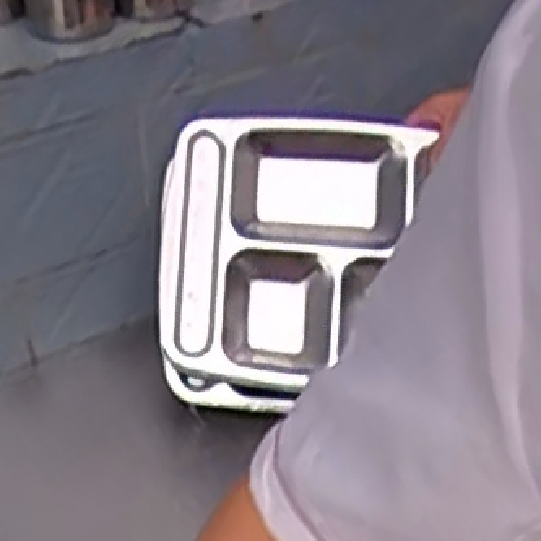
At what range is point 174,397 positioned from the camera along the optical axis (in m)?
0.98

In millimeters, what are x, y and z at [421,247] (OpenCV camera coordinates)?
(52, -7, 370)

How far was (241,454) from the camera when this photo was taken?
0.96 metres

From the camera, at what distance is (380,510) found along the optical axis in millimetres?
379

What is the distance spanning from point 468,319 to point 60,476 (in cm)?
67.0

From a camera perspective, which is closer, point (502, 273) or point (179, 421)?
point (502, 273)

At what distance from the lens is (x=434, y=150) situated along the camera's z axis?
3.418 ft

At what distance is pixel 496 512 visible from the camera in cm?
34.0

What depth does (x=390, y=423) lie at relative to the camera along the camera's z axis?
0.38 metres

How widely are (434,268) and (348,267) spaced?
2.096 ft

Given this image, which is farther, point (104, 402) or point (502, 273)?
point (104, 402)

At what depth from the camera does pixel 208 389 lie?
3.203ft

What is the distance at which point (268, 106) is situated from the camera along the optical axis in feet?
3.47

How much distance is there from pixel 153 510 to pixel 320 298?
0.812 feet

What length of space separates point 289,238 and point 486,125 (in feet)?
2.21

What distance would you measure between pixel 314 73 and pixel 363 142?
112mm

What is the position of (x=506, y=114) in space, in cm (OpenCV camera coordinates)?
(6.6, -4.3, 30.7)

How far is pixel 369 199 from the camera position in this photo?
1.36 m

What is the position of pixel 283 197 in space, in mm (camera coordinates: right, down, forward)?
(15, -86, 1289)

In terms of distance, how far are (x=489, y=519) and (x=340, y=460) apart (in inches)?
3.09
